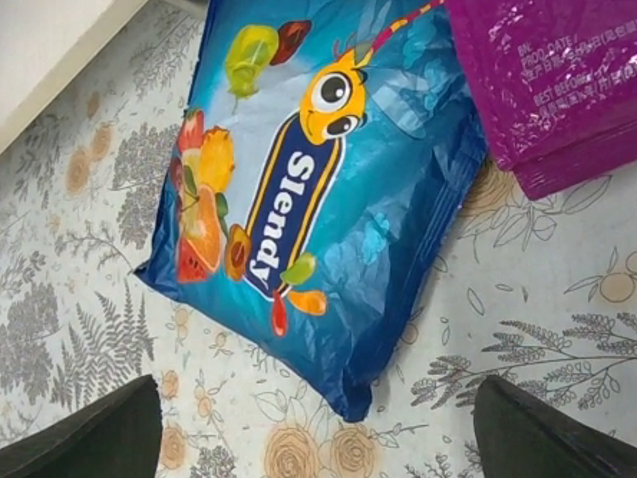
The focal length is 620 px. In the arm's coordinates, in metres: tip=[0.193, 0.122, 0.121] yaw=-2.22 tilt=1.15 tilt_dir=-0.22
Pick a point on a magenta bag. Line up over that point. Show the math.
Magenta bag: at (624, 55)
Where the gripper would land: (532, 385)
Gap right in the picture ≈ 0.057 m
Gap up in the picture ≈ 0.087 m
Picture right, in the arm's axes = (cos(yaw), sin(yaw)) = (cos(-2.22), sin(-2.22)) = (-0.605, -0.797)
Picture up, in the arm's axes = (-sin(yaw), cos(yaw)) = (0.797, -0.605)
Move = gap right × picture right + gap up × picture up = 0.057 × (-0.605, -0.797) + 0.087 × (0.797, -0.605) = (0.035, -0.098) m
Goal = tip + move = (0.193, 0.122) + (0.035, -0.098) = (0.228, 0.024) m
Length of the move = √(0.035² + (-0.098)²) = 0.104 m
Lined up to begin with (within 0.02 m)? 0.104 ≥ 0.02, so no
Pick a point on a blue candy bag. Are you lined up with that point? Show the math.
Blue candy bag: at (333, 150)
Where the gripper would land: (532, 385)
Gap right in the picture ≈ -0.066 m
Gap up in the picture ≈ 0.100 m
Picture right, in the arm's axes = (cos(yaw), sin(yaw)) = (cos(-2.22), sin(-2.22)) = (-0.605, -0.797)
Picture up, in the arm's axes = (-sin(yaw), cos(yaw)) = (0.797, -0.605)
Move = gap right × picture right + gap up × picture up = -0.066 × (-0.605, -0.797) + 0.100 × (0.797, -0.605) = (0.120, -0.008) m
Goal = tip + move = (0.193, 0.122) + (0.120, -0.008) = (0.313, 0.114) m
Length of the move = √(0.120² + (-0.008)²) = 0.120 m
Lined up (within 0.02 m)? 0.120 ≥ 0.02, so no
